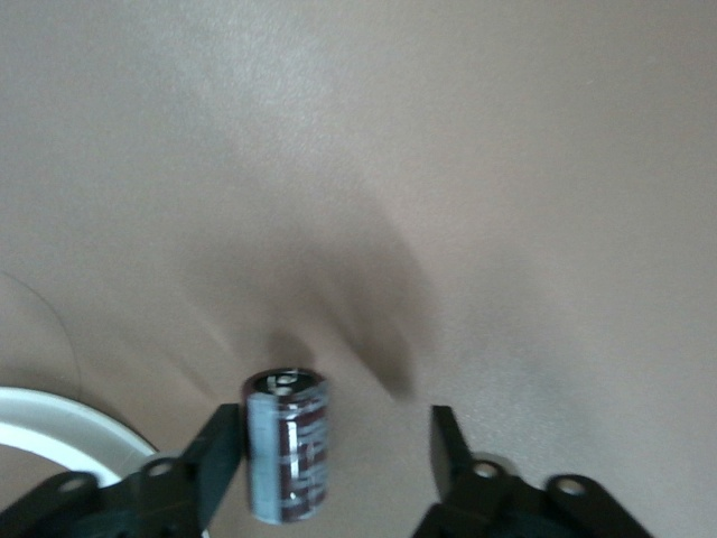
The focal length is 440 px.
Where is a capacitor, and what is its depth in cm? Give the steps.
Position in the image: (287, 460)
Edge pixels: (247, 448), (328, 442)
Apparent span = √((328 - 247)² + (448 - 442)²) = 81 px
Real span ≈ 2.6 cm
Depth = focal length · real span / apparent span = 440 · 2.6 / 81 = 14.1 cm
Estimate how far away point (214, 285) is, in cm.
16.4
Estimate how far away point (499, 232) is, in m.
0.17
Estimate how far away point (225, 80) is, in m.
0.15
